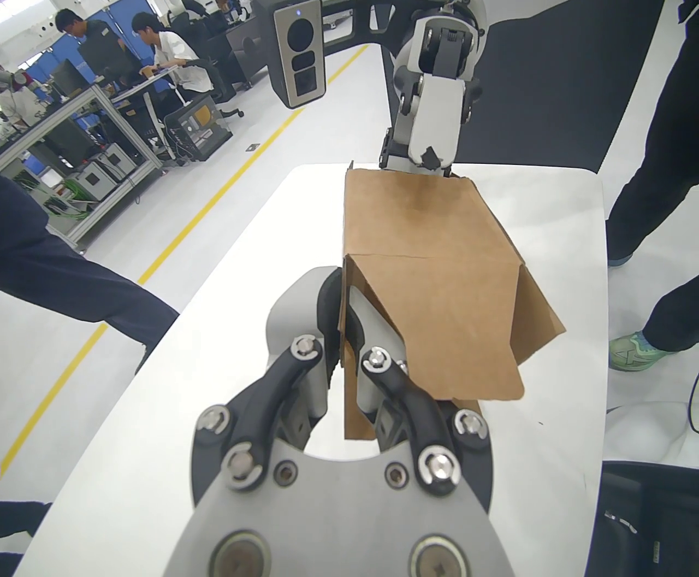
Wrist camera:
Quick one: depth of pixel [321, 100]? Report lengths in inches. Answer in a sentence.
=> The distance from the camera to pixel [321, 100] is 98.8 inches.
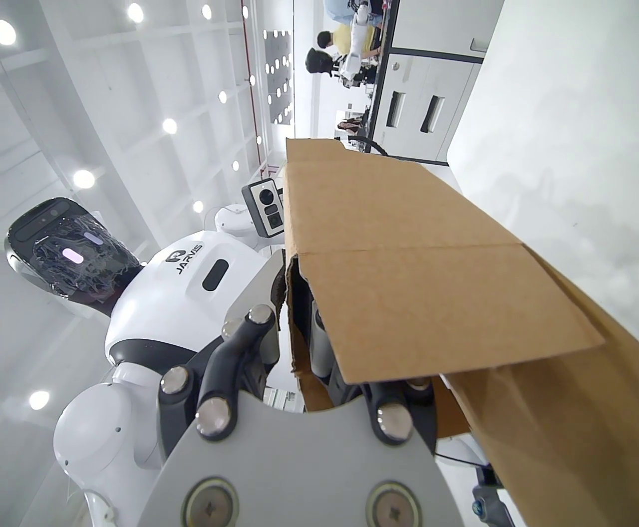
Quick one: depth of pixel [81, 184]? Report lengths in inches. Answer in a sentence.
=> The distance from the camera to pixel [81, 184] is 111.5 inches.
